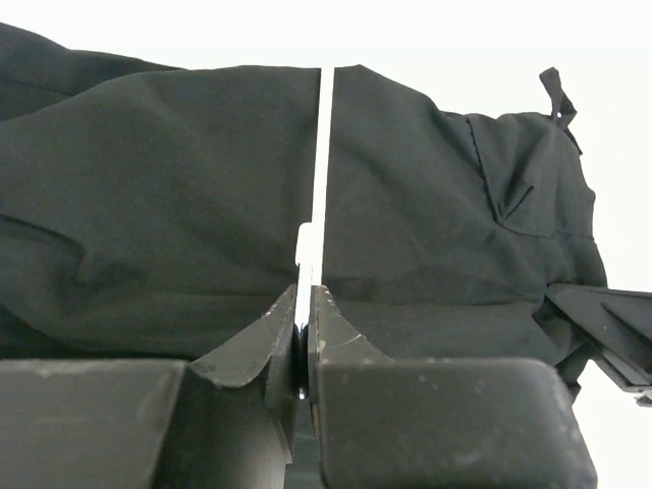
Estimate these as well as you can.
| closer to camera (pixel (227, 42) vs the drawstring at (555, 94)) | pixel (227, 42) |
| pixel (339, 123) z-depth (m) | 0.265 |
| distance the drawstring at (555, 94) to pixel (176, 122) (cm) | 29.5 |
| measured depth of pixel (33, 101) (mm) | 220 |
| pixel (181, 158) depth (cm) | 22.3 |
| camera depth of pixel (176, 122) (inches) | 8.9 |
